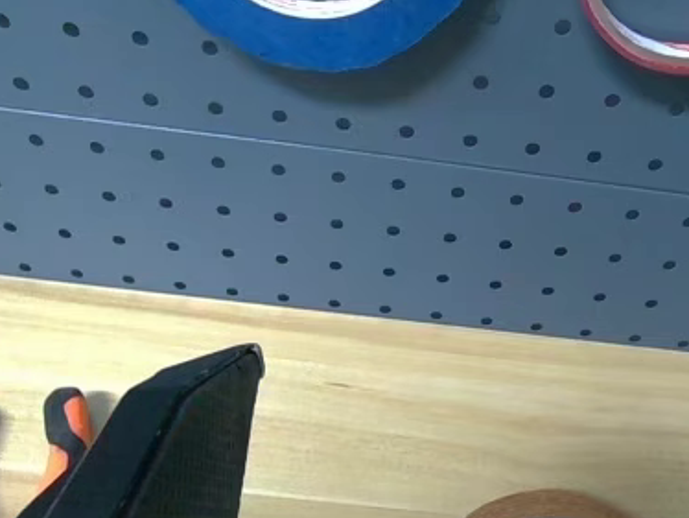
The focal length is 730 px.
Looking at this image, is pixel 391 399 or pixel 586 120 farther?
pixel 391 399

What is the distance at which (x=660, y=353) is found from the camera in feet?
1.112

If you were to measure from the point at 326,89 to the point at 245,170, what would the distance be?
5.2cm

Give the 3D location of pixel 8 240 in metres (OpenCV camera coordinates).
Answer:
(-0.150, -0.008, 0.344)

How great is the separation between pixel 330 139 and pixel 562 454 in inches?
6.30

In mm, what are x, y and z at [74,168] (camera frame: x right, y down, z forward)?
(-109, -36, 311)

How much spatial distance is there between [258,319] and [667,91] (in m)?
0.201

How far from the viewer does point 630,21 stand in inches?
9.12

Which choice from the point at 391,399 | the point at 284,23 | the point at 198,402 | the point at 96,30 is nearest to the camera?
the point at 198,402

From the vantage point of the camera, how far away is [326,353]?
0.331 metres

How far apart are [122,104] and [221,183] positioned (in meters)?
0.047

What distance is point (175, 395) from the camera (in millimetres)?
81

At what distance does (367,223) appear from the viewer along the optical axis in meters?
0.309

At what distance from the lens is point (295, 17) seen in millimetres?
234

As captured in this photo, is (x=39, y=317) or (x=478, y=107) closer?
(x=478, y=107)

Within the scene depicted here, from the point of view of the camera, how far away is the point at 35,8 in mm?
264

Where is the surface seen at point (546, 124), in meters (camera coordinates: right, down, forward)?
(0.074, -0.049, 0.265)

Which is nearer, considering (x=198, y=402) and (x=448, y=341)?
(x=198, y=402)

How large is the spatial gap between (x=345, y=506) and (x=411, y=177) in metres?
0.130

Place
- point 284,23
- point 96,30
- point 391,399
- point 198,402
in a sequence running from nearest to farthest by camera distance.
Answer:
point 198,402 < point 284,23 < point 96,30 < point 391,399

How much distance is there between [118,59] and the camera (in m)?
0.273

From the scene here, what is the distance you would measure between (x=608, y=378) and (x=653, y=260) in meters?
0.060

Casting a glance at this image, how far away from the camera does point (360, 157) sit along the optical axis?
11.26 inches
